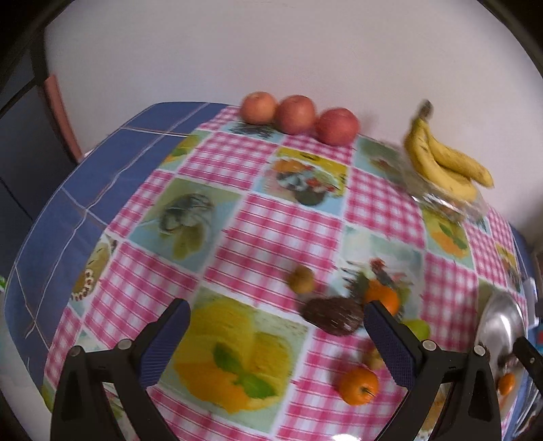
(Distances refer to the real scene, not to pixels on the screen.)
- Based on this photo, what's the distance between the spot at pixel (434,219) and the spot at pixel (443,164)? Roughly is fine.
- 9 centimeters
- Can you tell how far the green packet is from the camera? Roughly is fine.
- not found
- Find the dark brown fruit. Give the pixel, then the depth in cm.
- (331,315), 16 centimeters
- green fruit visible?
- yep
